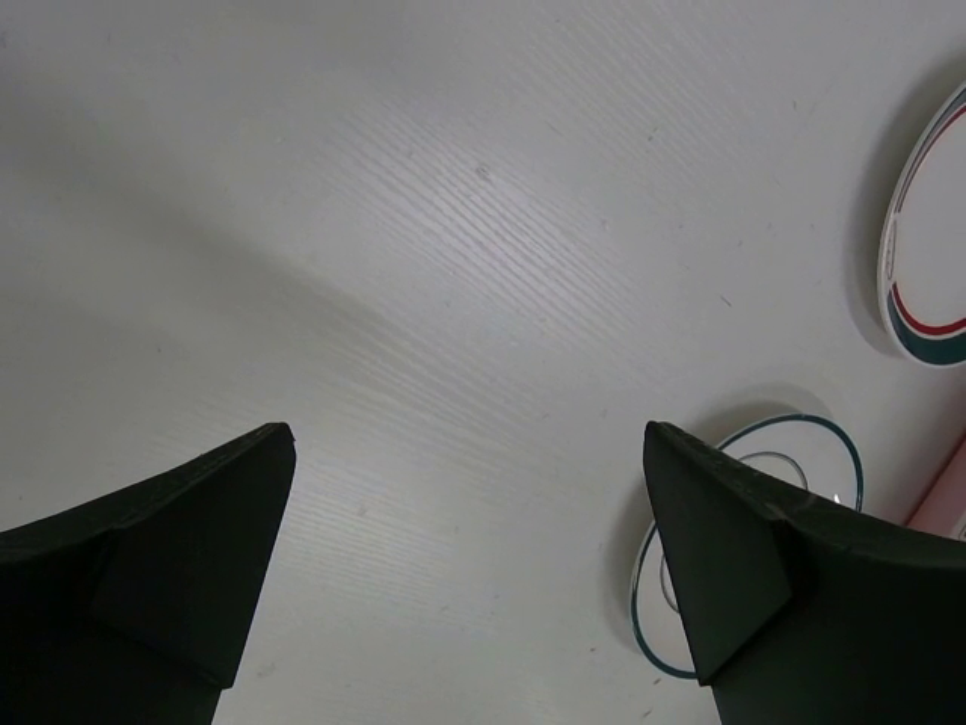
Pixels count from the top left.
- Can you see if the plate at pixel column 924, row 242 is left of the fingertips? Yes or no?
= no
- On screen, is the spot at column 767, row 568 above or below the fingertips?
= below
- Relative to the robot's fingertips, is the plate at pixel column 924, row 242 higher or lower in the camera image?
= higher
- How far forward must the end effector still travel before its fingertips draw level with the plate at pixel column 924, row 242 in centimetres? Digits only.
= 19.2
